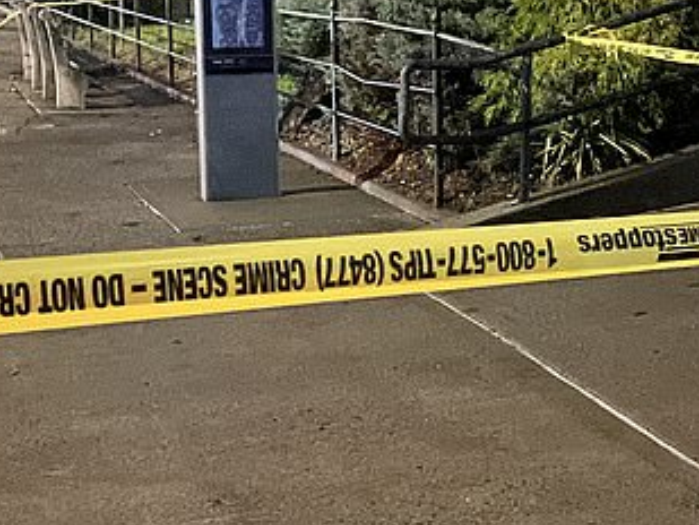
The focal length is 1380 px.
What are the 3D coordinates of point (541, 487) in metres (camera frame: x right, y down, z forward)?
(0.59, 0.69, 4.23)

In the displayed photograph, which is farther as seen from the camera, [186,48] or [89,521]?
[186,48]

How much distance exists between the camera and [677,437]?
4578 mm

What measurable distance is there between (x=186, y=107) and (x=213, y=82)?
454cm

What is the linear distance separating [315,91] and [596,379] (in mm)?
5620

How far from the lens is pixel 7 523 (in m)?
4.08

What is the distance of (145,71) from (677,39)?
356 inches

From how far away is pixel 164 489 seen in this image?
4.30m

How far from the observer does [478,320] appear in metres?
5.95

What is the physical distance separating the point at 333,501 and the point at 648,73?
433 cm

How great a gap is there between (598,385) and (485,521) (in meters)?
1.23

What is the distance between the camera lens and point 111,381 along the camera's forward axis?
530cm

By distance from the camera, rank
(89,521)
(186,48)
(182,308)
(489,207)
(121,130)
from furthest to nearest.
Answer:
(186,48), (121,130), (489,207), (89,521), (182,308)

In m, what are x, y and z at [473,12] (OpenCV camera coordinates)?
(0.81, -1.63, 8.92)

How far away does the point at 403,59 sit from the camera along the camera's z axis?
29.2 feet

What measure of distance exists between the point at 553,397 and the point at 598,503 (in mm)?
917

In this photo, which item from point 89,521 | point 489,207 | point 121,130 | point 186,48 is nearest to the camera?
point 89,521

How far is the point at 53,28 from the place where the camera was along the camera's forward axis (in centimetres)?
1331

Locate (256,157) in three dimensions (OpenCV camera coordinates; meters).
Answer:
(-0.56, -0.64, 8.37)

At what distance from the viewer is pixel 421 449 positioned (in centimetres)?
456

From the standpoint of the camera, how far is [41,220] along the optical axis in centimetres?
792

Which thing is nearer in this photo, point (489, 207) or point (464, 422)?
point (464, 422)

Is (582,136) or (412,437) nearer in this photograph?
(412,437)
